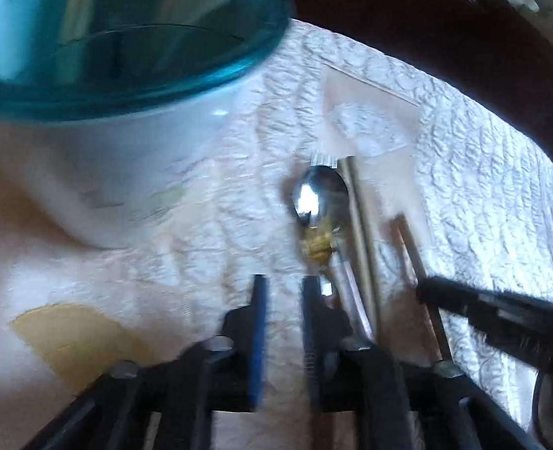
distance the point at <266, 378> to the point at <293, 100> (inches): 7
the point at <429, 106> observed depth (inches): 10
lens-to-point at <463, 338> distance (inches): 8
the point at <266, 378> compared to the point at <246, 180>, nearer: point at <266, 378>
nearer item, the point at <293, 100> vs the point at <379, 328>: point at <379, 328>
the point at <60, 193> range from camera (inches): 3
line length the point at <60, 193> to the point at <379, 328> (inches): 7
